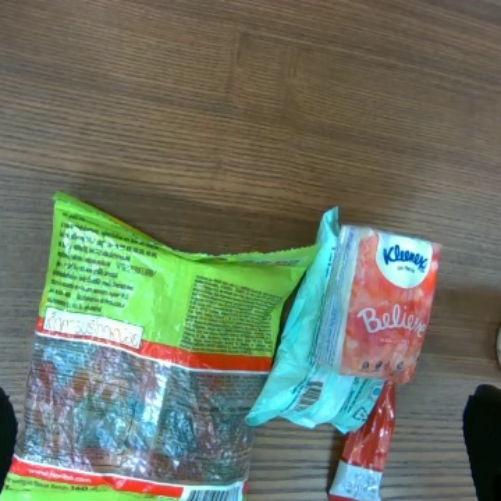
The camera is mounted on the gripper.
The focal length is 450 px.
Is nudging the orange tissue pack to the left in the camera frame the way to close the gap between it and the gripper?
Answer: Yes.
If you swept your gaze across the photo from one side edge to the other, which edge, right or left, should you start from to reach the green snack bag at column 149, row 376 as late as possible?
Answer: Right.
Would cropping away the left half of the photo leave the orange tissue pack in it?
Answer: Yes.
